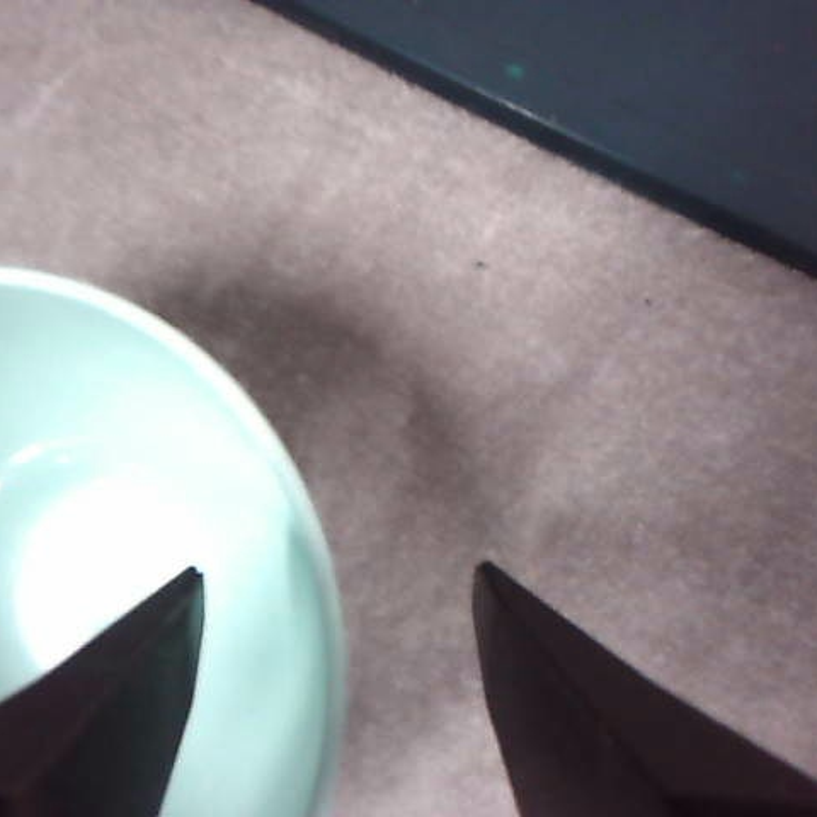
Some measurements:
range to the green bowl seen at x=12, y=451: 6.5 in
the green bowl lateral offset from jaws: Left 2.8 in
